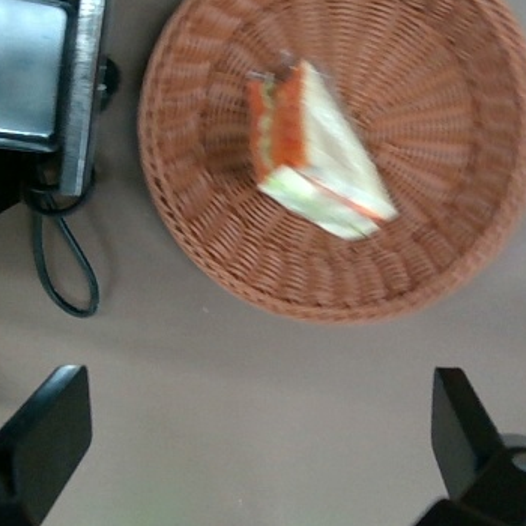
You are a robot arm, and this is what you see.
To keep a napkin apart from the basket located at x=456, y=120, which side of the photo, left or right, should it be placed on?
left
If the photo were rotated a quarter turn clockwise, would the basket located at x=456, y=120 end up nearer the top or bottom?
bottom
